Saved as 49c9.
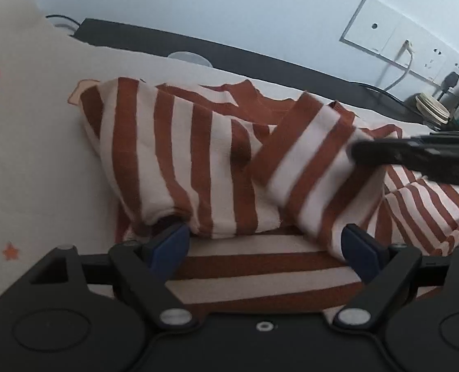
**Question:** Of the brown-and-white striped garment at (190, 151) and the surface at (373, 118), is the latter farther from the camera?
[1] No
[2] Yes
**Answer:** [2] Yes

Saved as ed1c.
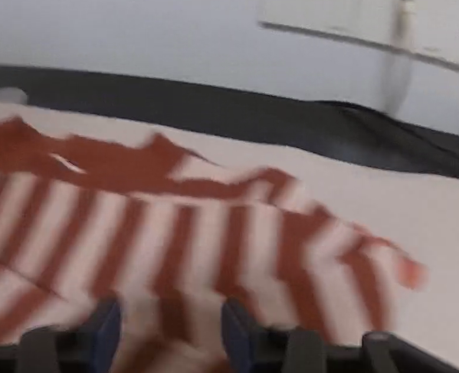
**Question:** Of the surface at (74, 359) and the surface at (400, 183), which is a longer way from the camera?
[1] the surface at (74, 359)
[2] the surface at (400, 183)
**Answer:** [2] the surface at (400, 183)

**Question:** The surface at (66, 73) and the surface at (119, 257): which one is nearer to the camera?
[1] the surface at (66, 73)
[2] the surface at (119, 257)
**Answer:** [2] the surface at (119, 257)

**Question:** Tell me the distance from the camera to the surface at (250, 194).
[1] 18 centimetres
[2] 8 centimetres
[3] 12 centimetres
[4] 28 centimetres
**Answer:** [4] 28 centimetres

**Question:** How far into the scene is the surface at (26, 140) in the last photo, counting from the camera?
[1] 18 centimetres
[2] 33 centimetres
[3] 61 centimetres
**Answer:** [2] 33 centimetres

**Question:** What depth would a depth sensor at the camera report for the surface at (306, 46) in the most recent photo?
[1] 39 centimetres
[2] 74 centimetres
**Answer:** [1] 39 centimetres

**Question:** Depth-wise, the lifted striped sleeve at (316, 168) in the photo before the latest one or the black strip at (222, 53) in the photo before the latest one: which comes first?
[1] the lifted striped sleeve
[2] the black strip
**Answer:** [1] the lifted striped sleeve

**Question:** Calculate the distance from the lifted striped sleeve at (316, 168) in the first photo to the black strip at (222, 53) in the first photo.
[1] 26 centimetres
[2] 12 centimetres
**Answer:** [1] 26 centimetres

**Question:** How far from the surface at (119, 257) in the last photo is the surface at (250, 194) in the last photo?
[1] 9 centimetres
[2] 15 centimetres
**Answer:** [1] 9 centimetres

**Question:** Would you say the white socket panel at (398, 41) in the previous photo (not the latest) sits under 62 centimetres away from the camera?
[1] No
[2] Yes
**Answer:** [2] Yes

